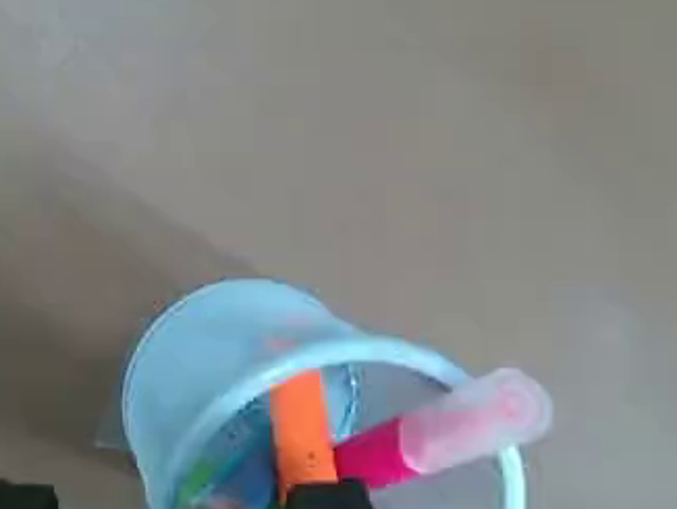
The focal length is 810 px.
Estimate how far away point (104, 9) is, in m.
0.239
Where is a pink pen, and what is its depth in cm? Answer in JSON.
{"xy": [495, 412], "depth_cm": 15.3}
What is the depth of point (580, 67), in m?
0.277
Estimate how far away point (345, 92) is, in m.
0.260
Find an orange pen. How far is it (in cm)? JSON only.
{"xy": [300, 422], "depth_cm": 17.4}
